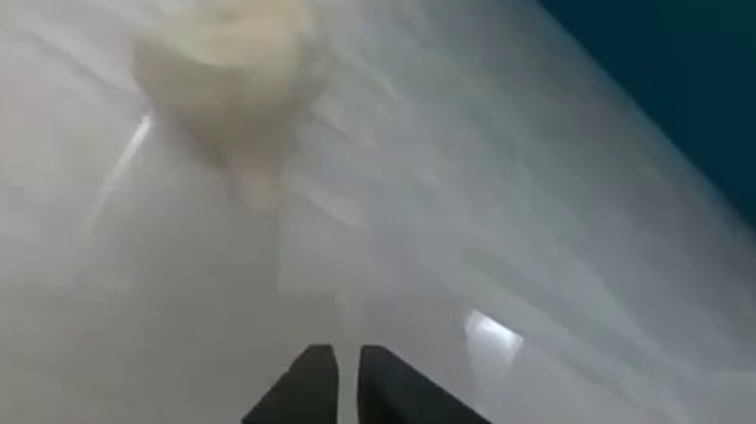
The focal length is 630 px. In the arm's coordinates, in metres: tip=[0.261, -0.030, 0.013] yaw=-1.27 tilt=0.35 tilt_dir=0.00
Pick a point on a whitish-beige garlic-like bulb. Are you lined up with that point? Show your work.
Whitish-beige garlic-like bulb: pixel (227, 55)
Spot straight below the gripper: (332, 345)
Gap right in the image ≈ -0.023 m
Gap up in the image ≈ 0.058 m
Image right, in the arm's axes = (cos(yaw), sin(yaw)) = (cos(-1.27), sin(-1.27)) = (0.296, -0.955)
Image up, in the arm's axes = (-sin(yaw), cos(yaw)) = (0.955, 0.296)
Move = gap right × image right + gap up × image up = -0.023 × (0.296, -0.955) + 0.058 × (0.955, 0.296) = (0.049, 0.039) m
Target = tip + move = (0.261, -0.030) + (0.049, 0.039) = (0.310, 0.009) m
Length of the move = √(0.049² + 0.039²) = 0.063 m
Lined up (within 0.02 m)? 0.063 ≥ 0.02, so no
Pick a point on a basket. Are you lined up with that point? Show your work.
Basket: pixel (725, 82)
Spot straight below the gripper: (332, 345)
Gap right in the image ≈ 0.063 m
Gap up in the image ≈ 0.049 m
Image right, in the arm's axes = (cos(yaw), sin(yaw)) = (cos(-1.27), sin(-1.27)) = (0.296, -0.955)
Image up, in the arm's axes = (-sin(yaw), cos(yaw)) = (0.955, 0.296)
Move = gap right × image right + gap up × image up = 0.063 × (0.296, -0.955) + 0.049 × (0.955, 0.296) = (0.065, -0.046) m
Target = tip + move = (0.261, -0.030) + (0.065, -0.046) = (0.326, -0.076) m
Length of the move = √(0.065² + (-0.046)²) = 0.080 m
Lined up (within 0.02 m)? 0.080 ≥ 0.02, so no
